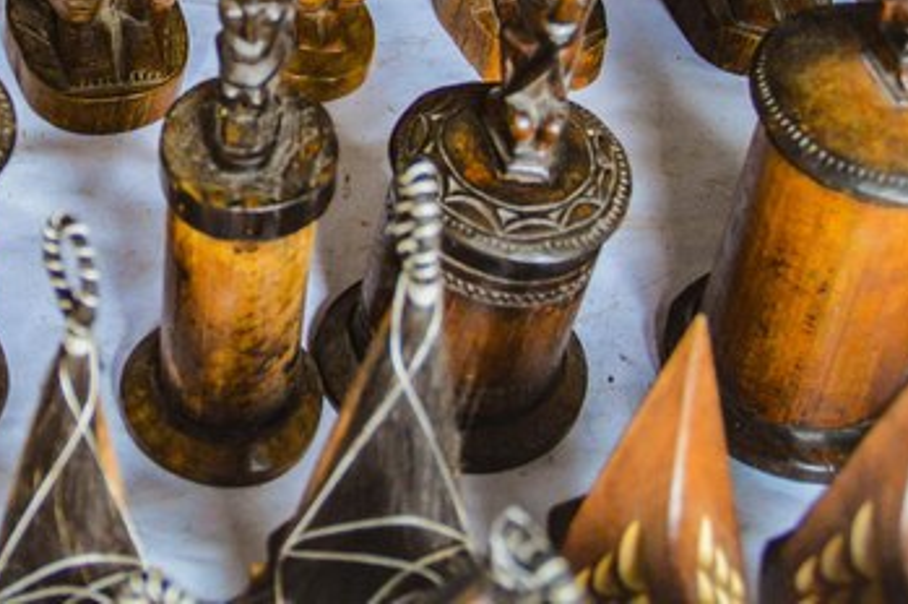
Give me the width of the carved wooden base pedestal at (94, 63), please. Say it as you would aloud. -> seven centimetres
So how far away from us is the carved wooden base pedestal at (94, 63) in this picture? Say it as you would aloud. -> one hundred twenty-three centimetres
